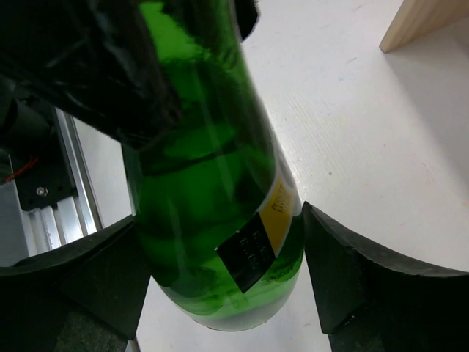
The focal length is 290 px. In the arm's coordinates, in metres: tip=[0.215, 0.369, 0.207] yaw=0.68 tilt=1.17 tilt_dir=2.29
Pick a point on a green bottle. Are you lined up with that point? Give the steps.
Green bottle: pixel (218, 220)
Going straight down, the gripper lands at: (253, 238)
Offset right in the picture ≈ 0.006 m, after correcting for the viewing angle (in raw pixels, the point is left of the landing spot)
Offset up in the picture ≈ -0.014 m, after correcting for the viewing angle (in raw pixels, the point is above the landing spot)
Picture right, in the arm's axes = (cos(yaw), sin(yaw)) = (cos(0.68), sin(0.68)) = (0.778, 0.629)
Picture up, in the arm's axes = (-sin(yaw), cos(yaw)) = (-0.629, 0.778)
Move = offset right × picture right + offset up × picture up = 0.006 × (0.778, 0.629) + (-0.014) × (-0.629, 0.778) = (0.013, -0.007) m
New position = tip + move = (0.215, 0.369) + (0.013, -0.007) = (0.228, 0.362) m
Distance to move = √(0.013² + (-0.007)²) = 0.015 m
Lined up (within 0.02 m)? 0.015 < 0.02, so yes
